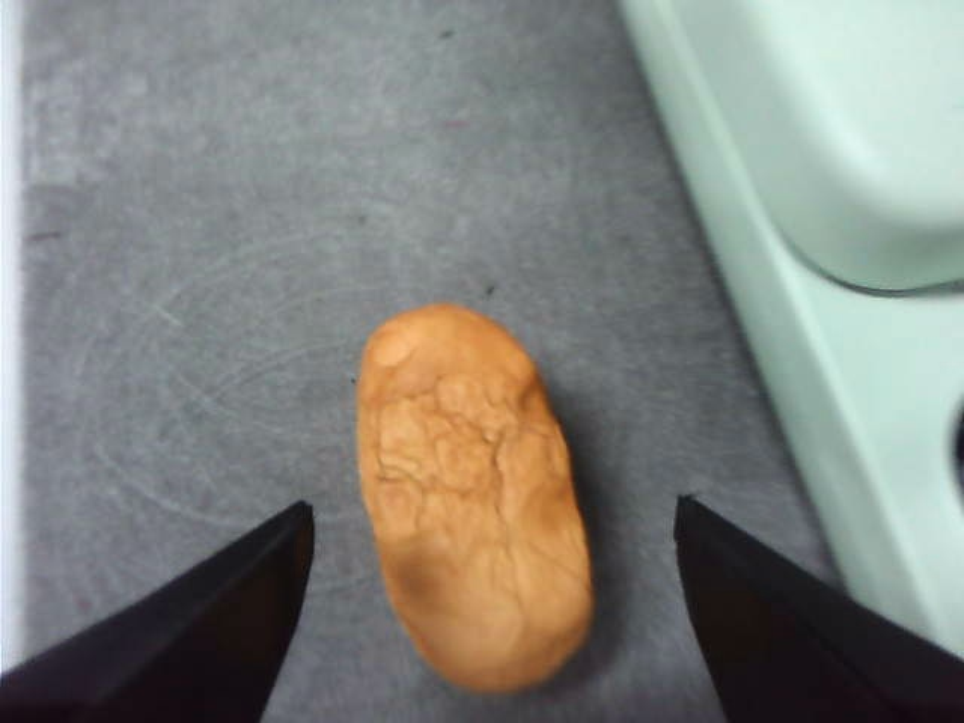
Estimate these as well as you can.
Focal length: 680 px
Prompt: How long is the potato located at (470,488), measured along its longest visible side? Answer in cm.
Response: about 8.9 centimeters

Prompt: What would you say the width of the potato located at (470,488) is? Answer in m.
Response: about 0.047 meters

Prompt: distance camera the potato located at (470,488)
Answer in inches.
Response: about 5.9 inches

